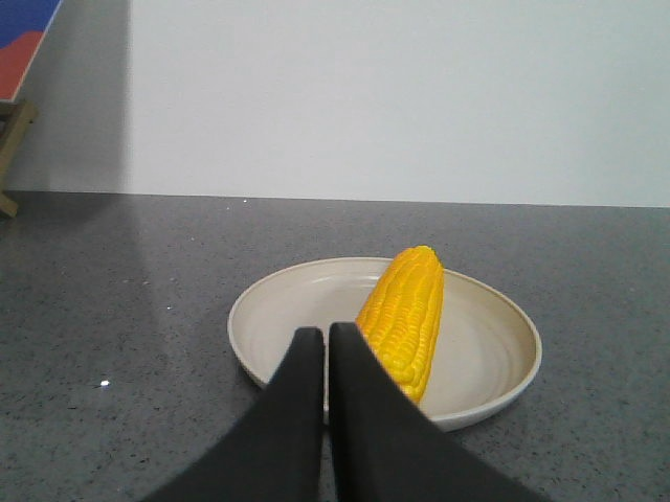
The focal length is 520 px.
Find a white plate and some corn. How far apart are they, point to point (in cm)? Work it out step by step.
White plate: at (487, 358), depth ≈ 32.8 cm
Corn: at (399, 318), depth ≈ 29.3 cm
Difference in the image plane ≈ 6.7 cm
Depth difference = 32.8 - 29.3 = 3.5 cm
Distance = √(difference in the image plane² + depth difference²) = √(6.7² + 3.5²) = 7.6 cm
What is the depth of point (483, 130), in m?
0.642
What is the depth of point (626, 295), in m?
0.434
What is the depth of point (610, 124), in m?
0.638
